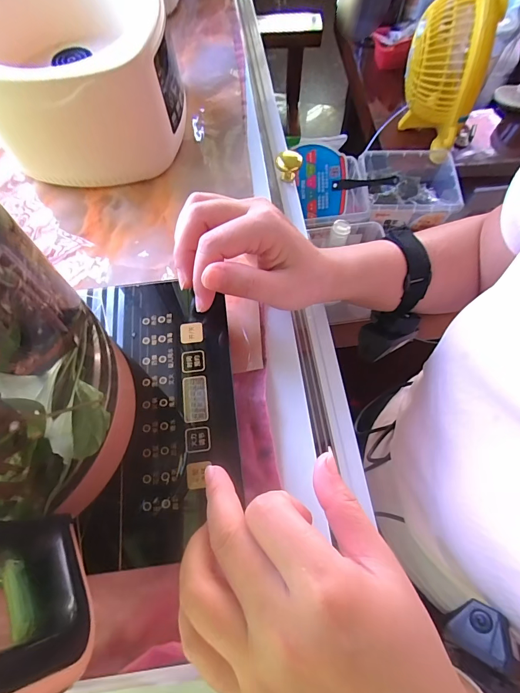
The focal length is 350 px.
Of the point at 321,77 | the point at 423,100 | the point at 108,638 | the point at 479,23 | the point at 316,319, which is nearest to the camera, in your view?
the point at 108,638

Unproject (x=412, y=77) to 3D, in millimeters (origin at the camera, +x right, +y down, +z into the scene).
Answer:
(321, -564, 795)

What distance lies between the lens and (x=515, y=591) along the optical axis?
17.6 cm

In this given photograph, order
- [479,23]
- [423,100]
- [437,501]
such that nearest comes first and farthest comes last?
[437,501], [479,23], [423,100]

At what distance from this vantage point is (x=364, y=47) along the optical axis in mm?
1164

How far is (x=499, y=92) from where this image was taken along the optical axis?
3.324 ft

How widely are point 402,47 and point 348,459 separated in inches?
46.17

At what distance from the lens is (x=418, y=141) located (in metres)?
0.96

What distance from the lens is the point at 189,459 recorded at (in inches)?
8.10

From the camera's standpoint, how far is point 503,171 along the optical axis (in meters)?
0.93

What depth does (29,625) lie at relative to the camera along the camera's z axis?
5.23 inches

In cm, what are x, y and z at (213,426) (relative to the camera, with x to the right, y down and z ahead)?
(-2.9, 5.0, 21.5)

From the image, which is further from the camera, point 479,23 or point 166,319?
point 479,23

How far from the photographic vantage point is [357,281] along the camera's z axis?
11.22 inches

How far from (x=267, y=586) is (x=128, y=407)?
0.438 ft

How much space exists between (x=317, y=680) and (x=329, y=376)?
0.20m

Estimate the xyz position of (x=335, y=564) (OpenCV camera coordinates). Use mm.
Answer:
(28, 82, 128)

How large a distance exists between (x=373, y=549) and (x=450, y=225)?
31.7cm

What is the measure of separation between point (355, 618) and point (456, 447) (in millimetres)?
152

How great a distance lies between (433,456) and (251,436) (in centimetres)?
13.6

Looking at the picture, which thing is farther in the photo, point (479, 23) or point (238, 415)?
point (479, 23)

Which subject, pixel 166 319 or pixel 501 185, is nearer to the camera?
pixel 166 319

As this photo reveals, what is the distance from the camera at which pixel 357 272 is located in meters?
0.28
